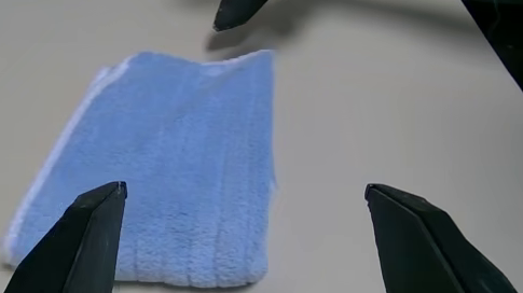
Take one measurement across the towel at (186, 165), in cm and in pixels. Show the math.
Actual size ≈ 12.8 cm
Edges: (49, 154), (273, 172)
Size in pixels = √((273 − 49)² + (172 − 154)²) = 225 px
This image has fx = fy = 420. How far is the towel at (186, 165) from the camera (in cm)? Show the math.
Depth = focal length × actual size / size in pixels = 420 × 12.8 / 225 = 23.9 cm
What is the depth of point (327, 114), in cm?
28.5
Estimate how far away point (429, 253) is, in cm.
8.3
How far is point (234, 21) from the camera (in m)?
0.323
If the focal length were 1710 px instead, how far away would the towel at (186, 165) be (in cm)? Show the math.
Depth = focal length × actual size / size in pixels = 1710 × 12.8 / 225 = 97.3 cm
